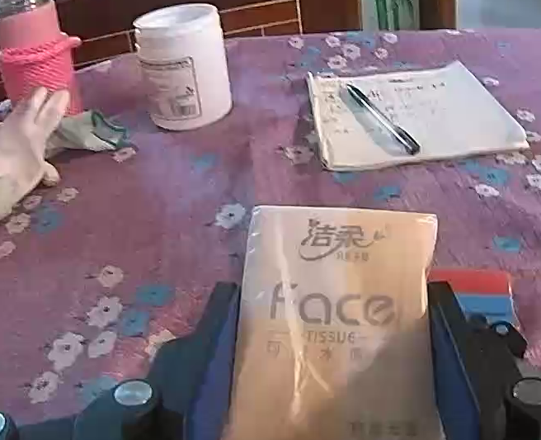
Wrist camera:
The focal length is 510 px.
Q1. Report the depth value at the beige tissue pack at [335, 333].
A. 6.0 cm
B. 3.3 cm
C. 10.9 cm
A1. C

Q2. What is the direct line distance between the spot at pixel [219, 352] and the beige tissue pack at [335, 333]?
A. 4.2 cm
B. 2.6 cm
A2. B

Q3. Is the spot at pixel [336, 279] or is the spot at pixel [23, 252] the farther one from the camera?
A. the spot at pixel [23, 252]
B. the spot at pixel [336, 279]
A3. A

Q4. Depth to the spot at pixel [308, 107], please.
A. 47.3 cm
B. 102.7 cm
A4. A

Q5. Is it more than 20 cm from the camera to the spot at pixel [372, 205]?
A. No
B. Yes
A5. B

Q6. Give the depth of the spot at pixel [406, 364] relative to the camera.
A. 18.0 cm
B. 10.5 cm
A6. B

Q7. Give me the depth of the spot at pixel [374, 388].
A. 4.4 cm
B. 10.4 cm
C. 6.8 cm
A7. B

